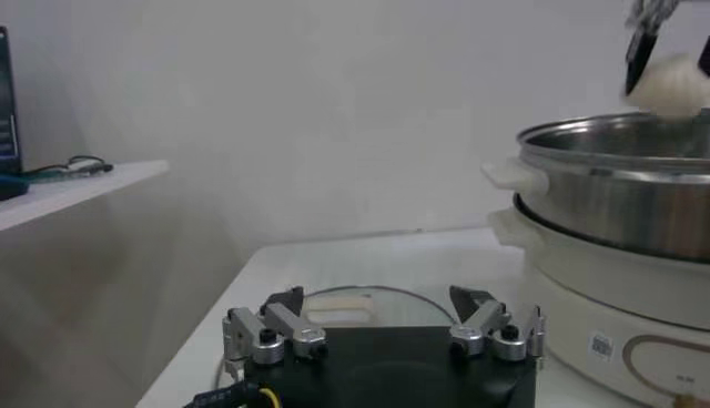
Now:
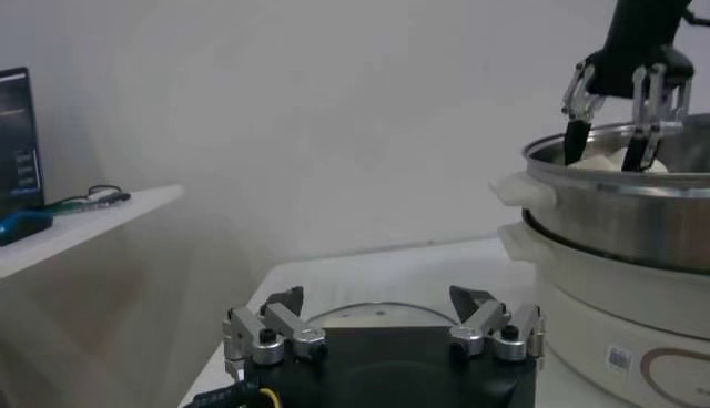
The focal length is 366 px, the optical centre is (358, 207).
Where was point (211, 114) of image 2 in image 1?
[201, 88]
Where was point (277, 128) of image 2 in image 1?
[269, 106]
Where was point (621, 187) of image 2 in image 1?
[615, 172]
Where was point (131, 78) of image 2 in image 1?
[118, 45]
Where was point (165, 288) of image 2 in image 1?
[148, 266]
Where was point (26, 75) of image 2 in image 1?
[4, 36]
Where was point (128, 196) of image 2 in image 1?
[110, 168]
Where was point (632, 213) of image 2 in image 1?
[624, 198]
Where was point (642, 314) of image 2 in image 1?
[628, 301]
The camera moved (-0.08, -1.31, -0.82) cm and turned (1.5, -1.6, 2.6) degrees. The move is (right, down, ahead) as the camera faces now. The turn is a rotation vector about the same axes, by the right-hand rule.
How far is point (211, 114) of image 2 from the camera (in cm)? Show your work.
Match in image 1: (201, 88)
Lens distortion: small
Without the rotation = (201, 88) rotated by (-1.5, 1.6, -2.6) degrees = (209, 107)
Parallax in y = 107 - 114 = -7 px, too small to triangulate
Estimated depth: about 70.5 cm
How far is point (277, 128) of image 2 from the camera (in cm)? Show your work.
Match in image 1: (269, 106)
Lens distortion: small
Without the rotation = (269, 106) rotated by (-1.5, 1.6, -2.6) degrees = (276, 121)
Parallax in y = 121 - 128 = -7 px, too small to triangulate
Estimated depth: about 70.2 cm
